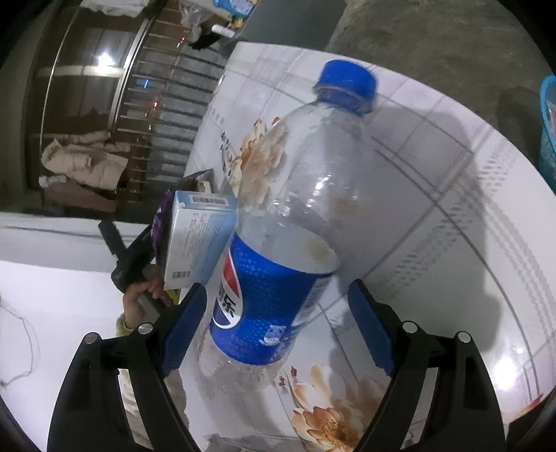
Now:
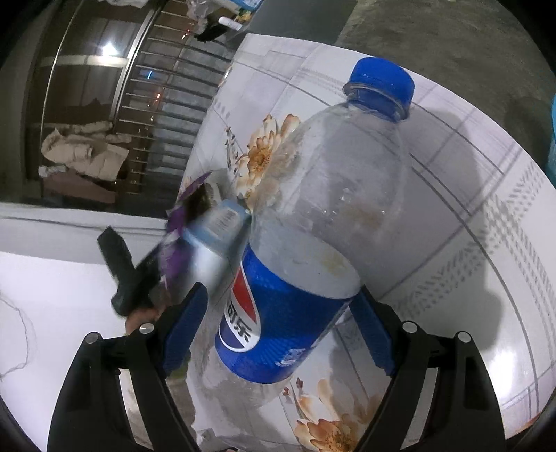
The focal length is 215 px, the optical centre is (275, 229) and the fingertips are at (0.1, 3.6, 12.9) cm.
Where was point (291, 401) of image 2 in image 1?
[287, 390]
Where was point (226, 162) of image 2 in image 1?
[221, 166]
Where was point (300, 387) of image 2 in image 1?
[294, 375]
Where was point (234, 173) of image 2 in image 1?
[228, 175]
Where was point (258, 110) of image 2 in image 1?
[249, 115]
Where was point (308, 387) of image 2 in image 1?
[302, 375]
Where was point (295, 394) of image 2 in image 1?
[290, 383]
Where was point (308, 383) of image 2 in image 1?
[301, 371]
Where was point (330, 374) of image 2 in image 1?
[321, 359]
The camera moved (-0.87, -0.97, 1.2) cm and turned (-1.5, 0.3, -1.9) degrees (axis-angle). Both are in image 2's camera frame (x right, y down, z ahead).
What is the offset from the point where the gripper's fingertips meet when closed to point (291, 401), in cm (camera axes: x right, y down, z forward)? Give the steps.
Same point in image 1: (287, 390)
Lens distortion: too large to triangulate
Estimated depth ≈ 13.9 cm
Right of the camera ≈ 1.4 cm
Down from the camera ≈ 14.6 cm
From the fingertips = (right, down, depth) − fingertips = (1.4, 14.6, 13.9) − (0.1, 3.6, 12.9) = (1.3, 11.0, 1.0) cm
Between the fingers? no
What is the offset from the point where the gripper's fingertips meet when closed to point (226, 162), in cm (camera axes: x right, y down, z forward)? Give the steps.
Same point in image 1: (221, 166)
Lens distortion: small
Corrected for the turn = (221, 166) rotated by (1.5, -0.3, 1.9) degrees = (222, 158)
Shift in x = 222 − 226 = -4 px, too small to triangulate
Estimated depth ≈ 27.2 cm
Right of the camera ≈ -6.6 cm
Down from the camera ≈ -9.0 cm
From the fingertips = (right, down, depth) − fingertips = (-6.6, -9.0, 27.2) − (0.1, 3.6, 12.9) = (-6.7, -12.6, 14.3) cm
Between the fingers? no
